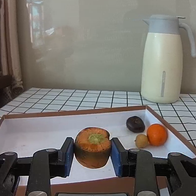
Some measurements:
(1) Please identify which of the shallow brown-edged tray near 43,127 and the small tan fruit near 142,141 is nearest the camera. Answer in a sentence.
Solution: Of the shallow brown-edged tray near 43,127 and the small tan fruit near 142,141, the shallower in depth is the small tan fruit.
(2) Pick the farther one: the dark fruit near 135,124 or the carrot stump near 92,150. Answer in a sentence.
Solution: Of the dark fruit near 135,124 and the carrot stump near 92,150, the camera is farther from the dark fruit.
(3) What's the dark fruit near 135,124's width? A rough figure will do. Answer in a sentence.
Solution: To grasp the dark fruit near 135,124, the gripper must open about 4 cm.
